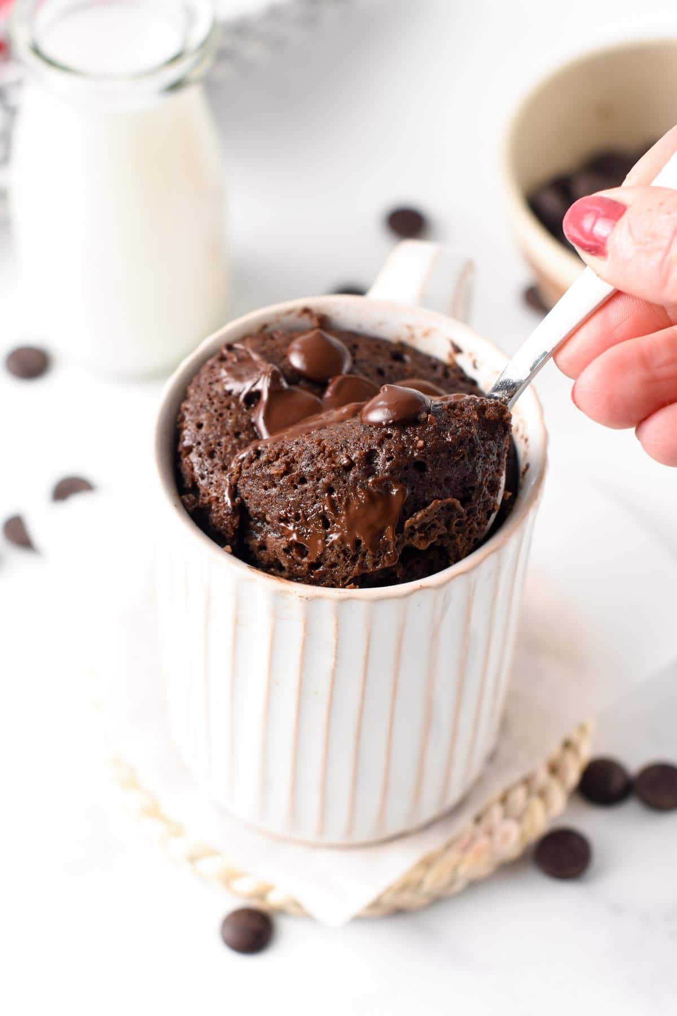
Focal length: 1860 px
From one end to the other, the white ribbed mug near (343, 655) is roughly 13.4 cm.
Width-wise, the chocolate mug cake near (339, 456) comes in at 6.9 cm.
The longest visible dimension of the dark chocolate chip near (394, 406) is 1.4 cm.
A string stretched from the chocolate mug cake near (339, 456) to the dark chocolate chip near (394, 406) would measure 1.5 cm.
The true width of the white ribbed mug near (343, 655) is 7.9 cm.
